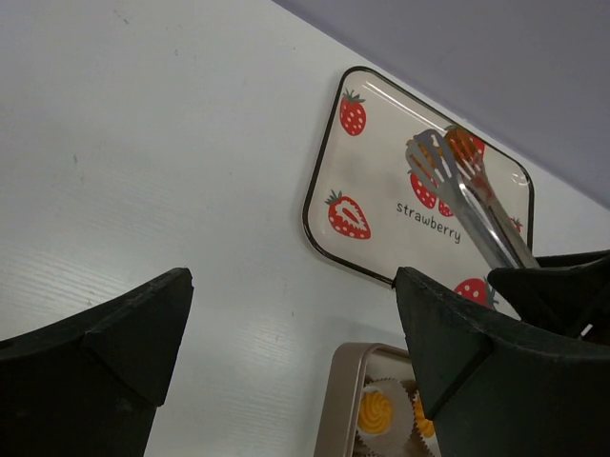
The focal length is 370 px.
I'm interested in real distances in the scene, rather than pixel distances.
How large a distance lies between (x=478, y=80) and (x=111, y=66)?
450mm

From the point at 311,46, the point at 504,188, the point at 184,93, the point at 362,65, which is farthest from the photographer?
the point at 504,188

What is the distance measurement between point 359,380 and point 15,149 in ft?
1.162

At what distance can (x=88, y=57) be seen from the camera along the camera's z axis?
349 millimetres

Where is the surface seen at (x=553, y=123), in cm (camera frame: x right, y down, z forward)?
(36.0, -16.2, 54.1)

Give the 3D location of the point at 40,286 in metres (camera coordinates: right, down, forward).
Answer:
(-0.211, 0.041, 0.292)

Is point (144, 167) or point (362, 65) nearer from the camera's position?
point (144, 167)

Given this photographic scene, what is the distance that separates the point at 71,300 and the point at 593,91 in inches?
24.93

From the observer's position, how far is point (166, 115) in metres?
0.368

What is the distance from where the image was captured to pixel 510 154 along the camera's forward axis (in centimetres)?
59.2

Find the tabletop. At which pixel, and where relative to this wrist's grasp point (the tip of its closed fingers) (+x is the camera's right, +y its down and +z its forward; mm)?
[143, 143], offset (-150, -102, 203)

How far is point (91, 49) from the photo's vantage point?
0.352m

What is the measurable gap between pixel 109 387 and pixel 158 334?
3.0 cm

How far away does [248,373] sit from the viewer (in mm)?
343

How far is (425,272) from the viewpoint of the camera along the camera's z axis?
45.9 cm

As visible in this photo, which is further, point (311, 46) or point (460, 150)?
point (311, 46)

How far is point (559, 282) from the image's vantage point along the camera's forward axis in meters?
0.263

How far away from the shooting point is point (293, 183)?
0.410m
